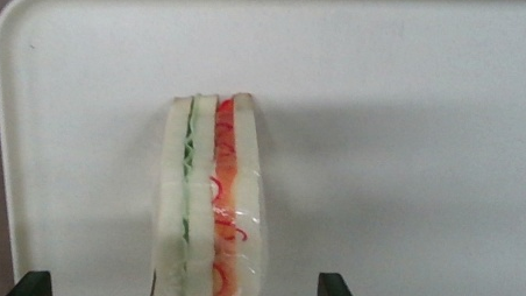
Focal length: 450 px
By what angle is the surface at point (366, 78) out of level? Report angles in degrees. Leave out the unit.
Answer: 0
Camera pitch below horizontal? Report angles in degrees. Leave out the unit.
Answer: 76
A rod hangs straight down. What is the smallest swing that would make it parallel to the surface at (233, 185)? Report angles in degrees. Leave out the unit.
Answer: 45
